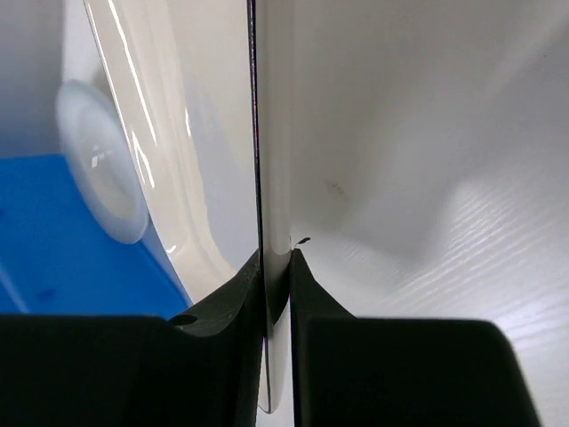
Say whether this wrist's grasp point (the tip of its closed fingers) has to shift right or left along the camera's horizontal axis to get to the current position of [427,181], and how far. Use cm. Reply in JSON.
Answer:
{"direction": "right", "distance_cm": 8.1}

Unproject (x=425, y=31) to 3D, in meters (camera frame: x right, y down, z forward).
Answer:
(0.064, -0.087, 0.168)

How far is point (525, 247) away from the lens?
0.17m

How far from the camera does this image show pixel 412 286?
8.78 inches

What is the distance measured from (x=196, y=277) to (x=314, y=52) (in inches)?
6.39

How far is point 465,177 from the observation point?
0.18 metres

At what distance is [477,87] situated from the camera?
0.533 feet

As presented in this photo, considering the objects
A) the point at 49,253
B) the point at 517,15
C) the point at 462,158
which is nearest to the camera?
the point at 517,15

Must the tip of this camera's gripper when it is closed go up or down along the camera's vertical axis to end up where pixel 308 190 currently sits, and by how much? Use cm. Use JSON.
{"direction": "up", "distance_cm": 3.3}

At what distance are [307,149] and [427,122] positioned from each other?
82mm

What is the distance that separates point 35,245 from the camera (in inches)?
14.74

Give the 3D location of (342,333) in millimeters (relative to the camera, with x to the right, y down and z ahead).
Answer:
(5, 12, 34)

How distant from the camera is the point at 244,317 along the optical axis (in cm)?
8.1

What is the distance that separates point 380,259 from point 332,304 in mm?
151

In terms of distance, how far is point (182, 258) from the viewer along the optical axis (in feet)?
0.78

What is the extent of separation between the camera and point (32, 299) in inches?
13.26

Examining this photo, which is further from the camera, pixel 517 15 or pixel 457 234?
pixel 457 234

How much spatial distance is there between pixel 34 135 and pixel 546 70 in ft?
2.05

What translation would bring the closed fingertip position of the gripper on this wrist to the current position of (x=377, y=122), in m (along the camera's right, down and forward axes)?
(0.054, -0.070, 0.050)

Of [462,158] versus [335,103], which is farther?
[335,103]

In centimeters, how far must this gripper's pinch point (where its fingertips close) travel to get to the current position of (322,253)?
11.7

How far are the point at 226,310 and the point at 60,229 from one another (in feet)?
1.34

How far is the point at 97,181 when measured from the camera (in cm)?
42.3

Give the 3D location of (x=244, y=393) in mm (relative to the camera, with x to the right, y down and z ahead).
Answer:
(-9, 34, 65)

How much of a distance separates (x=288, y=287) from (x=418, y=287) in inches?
5.82

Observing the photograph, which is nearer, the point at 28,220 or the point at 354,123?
the point at 354,123

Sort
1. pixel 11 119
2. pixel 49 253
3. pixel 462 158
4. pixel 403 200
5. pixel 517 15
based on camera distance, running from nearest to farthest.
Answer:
pixel 517 15 → pixel 462 158 → pixel 403 200 → pixel 49 253 → pixel 11 119
